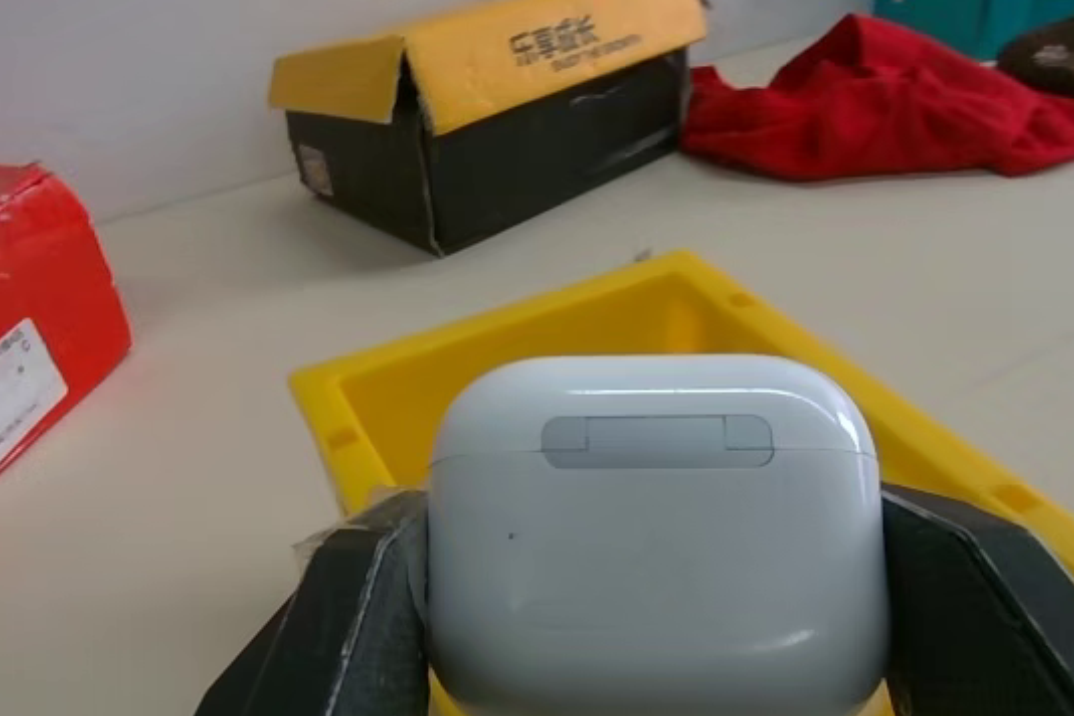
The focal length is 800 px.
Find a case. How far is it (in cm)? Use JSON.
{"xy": [652, 544], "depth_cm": 8.4}
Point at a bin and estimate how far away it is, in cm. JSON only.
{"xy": [383, 401], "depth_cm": 23.1}
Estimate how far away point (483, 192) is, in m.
0.444
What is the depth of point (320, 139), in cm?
48.0
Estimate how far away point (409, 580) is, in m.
0.085
